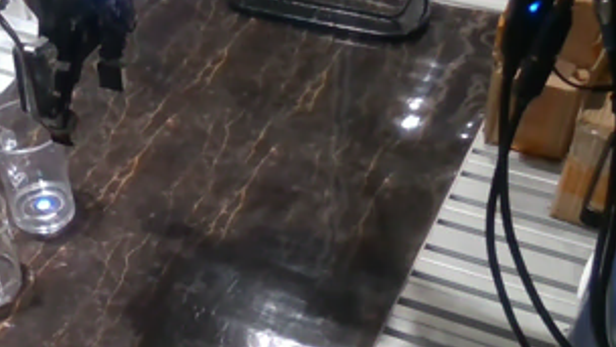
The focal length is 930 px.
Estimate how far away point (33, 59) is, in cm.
72.5
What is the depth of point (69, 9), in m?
0.72
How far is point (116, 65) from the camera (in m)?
0.84
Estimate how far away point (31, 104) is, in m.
0.76
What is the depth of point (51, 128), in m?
0.79
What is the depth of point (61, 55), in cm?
75.6
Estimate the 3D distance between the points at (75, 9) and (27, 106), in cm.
8.9
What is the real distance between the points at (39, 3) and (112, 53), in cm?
12.2
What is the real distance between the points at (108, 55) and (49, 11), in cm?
11.9
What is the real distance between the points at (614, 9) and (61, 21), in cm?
41.5
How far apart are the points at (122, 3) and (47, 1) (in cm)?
10.7
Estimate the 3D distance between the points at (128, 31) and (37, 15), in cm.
11.9
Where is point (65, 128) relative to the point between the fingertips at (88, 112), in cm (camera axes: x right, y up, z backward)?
-1.3, -2.3, 4.5
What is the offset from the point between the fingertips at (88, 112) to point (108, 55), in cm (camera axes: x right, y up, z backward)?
1.8, 5.1, -0.1
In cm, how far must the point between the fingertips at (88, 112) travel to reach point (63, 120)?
5.6
